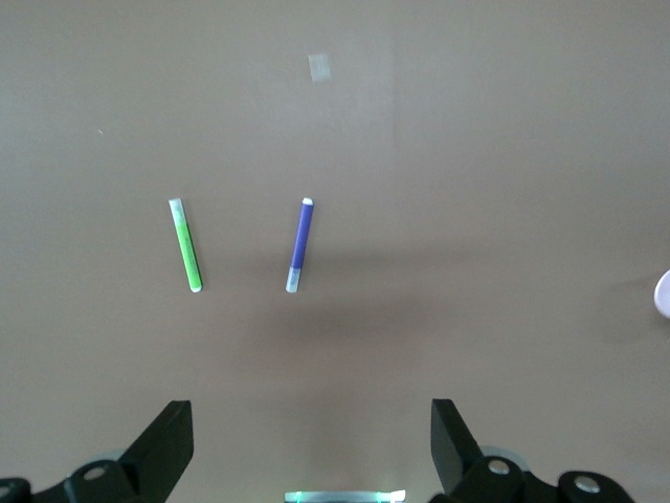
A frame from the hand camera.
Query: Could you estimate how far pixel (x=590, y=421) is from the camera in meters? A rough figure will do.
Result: 0.60 metres.
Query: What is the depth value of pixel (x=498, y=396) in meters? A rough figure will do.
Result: 0.60 metres.
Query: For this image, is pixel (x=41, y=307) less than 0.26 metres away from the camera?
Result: No.
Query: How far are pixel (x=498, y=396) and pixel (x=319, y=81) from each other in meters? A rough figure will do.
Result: 0.51 metres.
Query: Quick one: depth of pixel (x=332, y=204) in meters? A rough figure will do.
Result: 0.54 metres.
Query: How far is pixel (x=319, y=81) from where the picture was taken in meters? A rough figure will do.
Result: 0.50 metres.
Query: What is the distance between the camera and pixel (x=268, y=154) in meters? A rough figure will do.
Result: 0.52 metres.
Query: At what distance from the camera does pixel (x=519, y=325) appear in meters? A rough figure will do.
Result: 0.57 metres.
